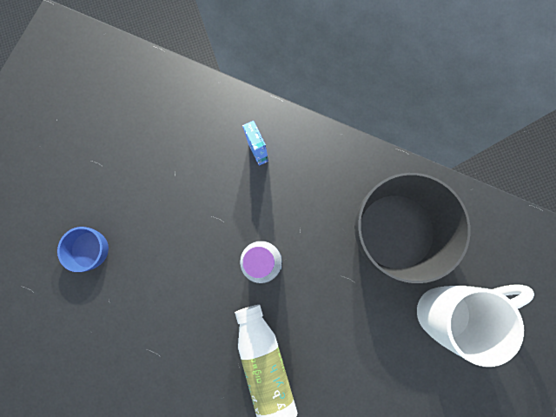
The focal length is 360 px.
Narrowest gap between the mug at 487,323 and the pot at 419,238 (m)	0.016
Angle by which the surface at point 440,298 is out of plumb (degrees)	2
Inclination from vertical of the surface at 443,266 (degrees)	5
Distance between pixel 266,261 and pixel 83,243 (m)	0.260
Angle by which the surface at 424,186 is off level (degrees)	83
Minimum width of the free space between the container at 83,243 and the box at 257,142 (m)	0.213
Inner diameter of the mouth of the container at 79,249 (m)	0.049
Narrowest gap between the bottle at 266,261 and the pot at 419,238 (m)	0.086
